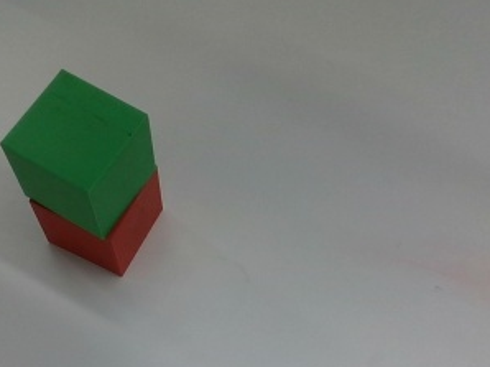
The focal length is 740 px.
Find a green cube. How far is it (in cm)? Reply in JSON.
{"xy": [76, 145], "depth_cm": 33.7}
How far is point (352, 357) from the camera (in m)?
0.409
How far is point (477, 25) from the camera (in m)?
0.489
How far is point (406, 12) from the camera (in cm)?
49.5
